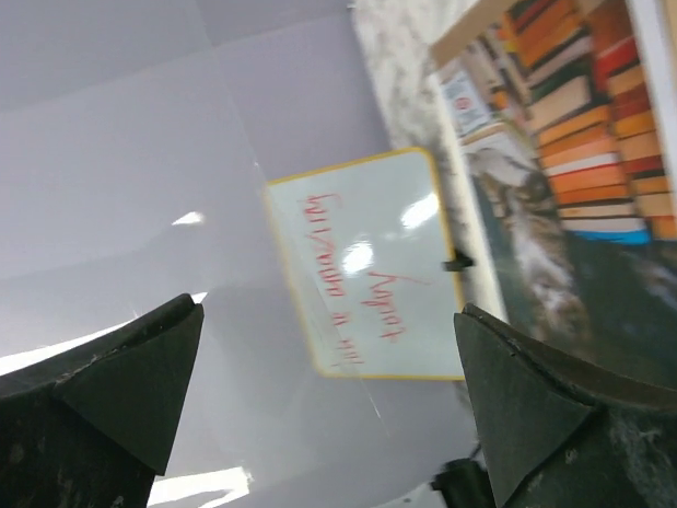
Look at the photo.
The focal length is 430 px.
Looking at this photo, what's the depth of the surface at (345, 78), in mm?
831 millimeters.
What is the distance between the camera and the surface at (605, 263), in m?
0.312 meters.
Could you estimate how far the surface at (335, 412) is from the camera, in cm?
86.0 centimeters.
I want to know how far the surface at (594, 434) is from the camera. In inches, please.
2.6 inches.
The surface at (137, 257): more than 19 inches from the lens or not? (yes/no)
Yes.
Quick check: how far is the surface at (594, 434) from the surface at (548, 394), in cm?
1.5 centimeters.
